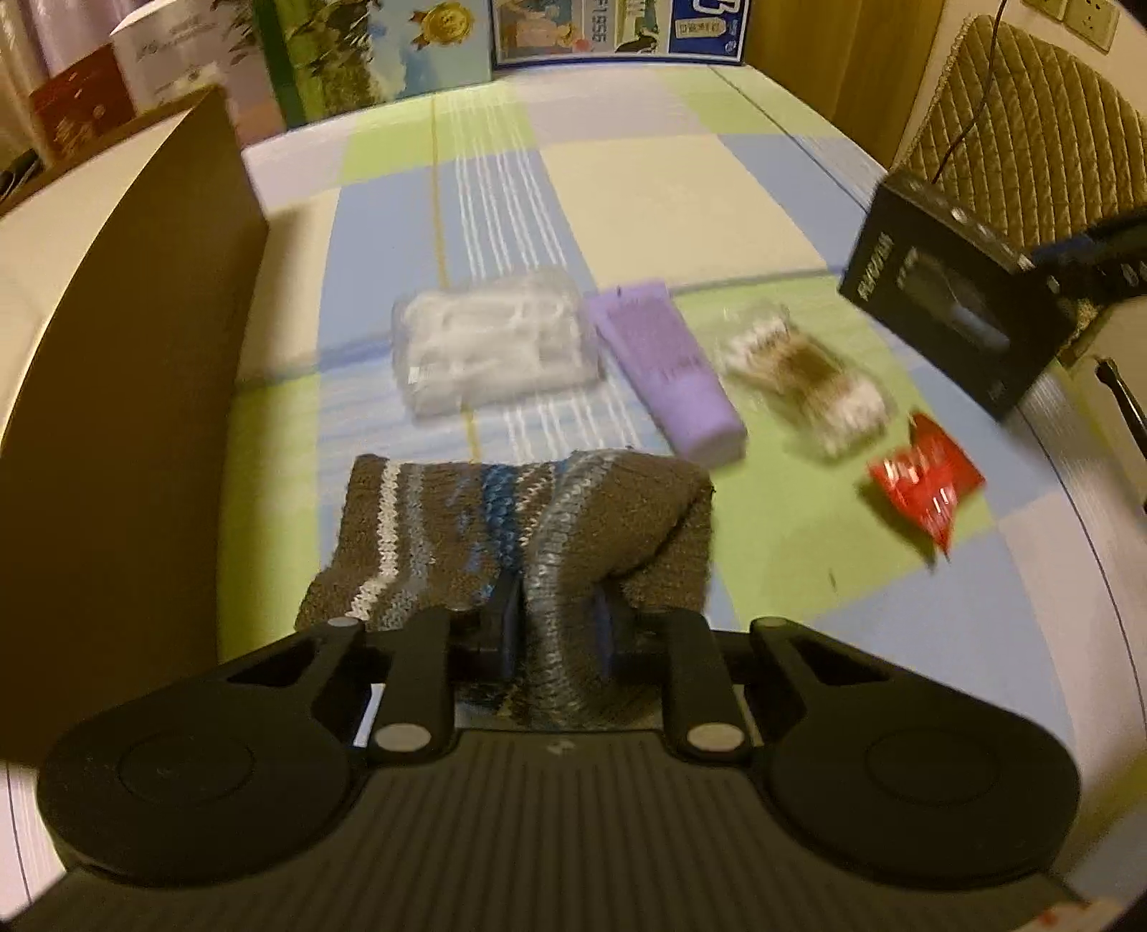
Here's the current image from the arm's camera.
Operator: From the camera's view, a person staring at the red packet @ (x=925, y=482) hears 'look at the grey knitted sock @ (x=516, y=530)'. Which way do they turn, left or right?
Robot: Left.
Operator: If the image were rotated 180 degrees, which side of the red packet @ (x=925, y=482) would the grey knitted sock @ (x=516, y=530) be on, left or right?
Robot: Right.
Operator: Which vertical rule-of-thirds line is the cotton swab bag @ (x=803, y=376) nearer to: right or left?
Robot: Right.
